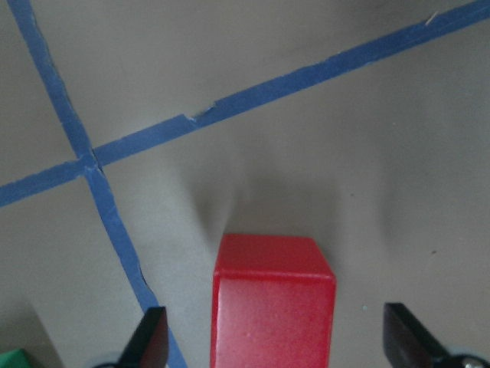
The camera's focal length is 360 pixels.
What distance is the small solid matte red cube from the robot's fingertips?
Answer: 1.1 inches away.
